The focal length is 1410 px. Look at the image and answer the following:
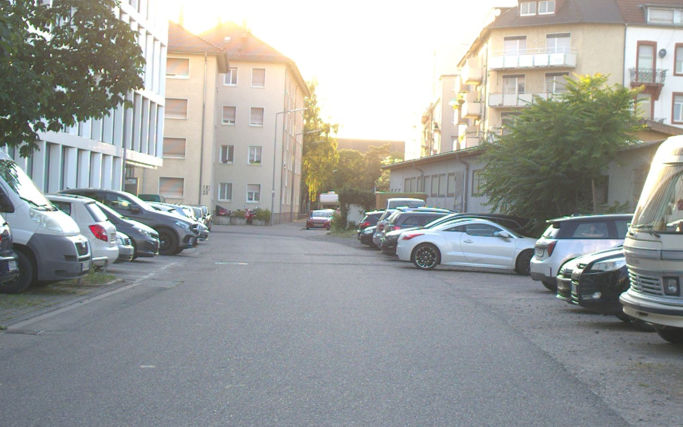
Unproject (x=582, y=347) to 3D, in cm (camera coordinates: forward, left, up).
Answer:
(1602, -274, -151)

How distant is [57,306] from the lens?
1926 cm

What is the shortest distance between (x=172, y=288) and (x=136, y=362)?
38.0 feet

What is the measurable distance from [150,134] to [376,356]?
2335 inches

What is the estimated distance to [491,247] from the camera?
35.2 metres

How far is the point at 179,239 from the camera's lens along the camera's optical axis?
39590 mm

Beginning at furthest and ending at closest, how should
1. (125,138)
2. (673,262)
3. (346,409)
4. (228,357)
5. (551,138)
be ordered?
(125,138) → (551,138) → (673,262) → (228,357) → (346,409)

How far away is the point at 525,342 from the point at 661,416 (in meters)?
5.40

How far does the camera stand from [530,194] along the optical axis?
40.2 m

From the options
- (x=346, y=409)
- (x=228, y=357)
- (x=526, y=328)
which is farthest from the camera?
(x=526, y=328)

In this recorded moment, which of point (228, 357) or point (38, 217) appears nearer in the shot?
point (228, 357)

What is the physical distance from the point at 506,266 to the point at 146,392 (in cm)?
2447

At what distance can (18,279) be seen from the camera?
19.5m

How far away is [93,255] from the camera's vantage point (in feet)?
71.7

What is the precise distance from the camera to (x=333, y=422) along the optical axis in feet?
32.6

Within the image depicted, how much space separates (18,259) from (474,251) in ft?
58.5

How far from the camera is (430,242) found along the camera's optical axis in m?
35.2

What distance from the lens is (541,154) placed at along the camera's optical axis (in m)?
38.5

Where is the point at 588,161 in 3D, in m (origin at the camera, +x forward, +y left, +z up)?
(36.39, -6.37, 1.32)

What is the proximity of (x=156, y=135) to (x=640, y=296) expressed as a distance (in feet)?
199

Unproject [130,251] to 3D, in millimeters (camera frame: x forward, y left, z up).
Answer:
(26842, 4013, -721)

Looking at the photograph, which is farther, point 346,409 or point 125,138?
point 125,138

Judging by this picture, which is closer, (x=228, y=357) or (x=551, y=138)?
(x=228, y=357)
